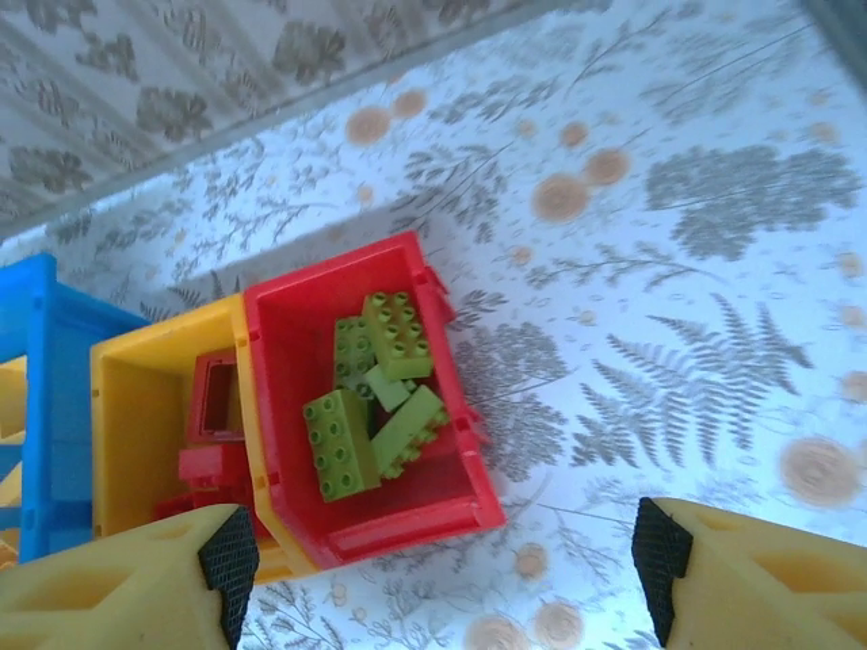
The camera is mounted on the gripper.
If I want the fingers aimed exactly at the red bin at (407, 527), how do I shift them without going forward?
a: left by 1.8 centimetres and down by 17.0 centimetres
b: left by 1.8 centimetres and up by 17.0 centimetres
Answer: a
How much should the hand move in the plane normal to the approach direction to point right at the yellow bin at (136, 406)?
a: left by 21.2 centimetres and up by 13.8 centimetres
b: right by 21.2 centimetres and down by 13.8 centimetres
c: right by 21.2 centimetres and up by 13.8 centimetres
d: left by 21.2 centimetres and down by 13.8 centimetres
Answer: d
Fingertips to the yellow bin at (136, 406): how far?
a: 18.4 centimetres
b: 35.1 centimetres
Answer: b
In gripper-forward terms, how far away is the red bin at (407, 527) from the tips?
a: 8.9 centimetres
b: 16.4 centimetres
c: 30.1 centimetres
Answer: b
